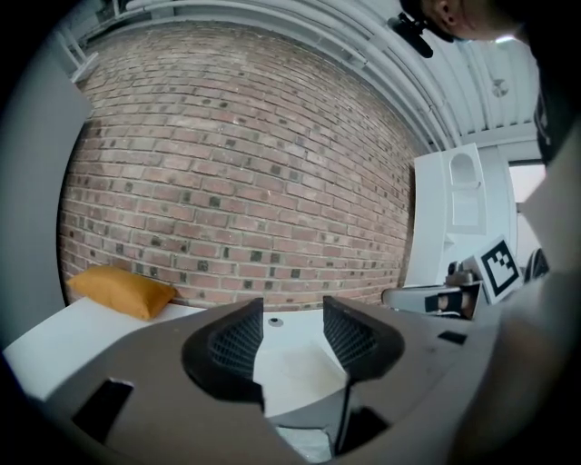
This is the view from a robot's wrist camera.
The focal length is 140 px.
The point at (314, 196) or the point at (182, 315): which one is farther away from the camera? Tell me briefly.
The more distant is the point at (314, 196).
Which sits closer to the camera, the point at (405, 151) or the point at (350, 235), in this frame? Tell me briefly.
The point at (350, 235) is in front.
What's the depth to the point at (174, 202) in centimetres? Tell me briefly.
Around 39.4 centimeters.
How far away from the viewer does the point at (167, 242) sit in centimetres? Tell me briefly.
It's about 39.1 centimeters away.
Range to the point at (207, 248) in centimetres? Tell me briefly.
44.8 centimeters.
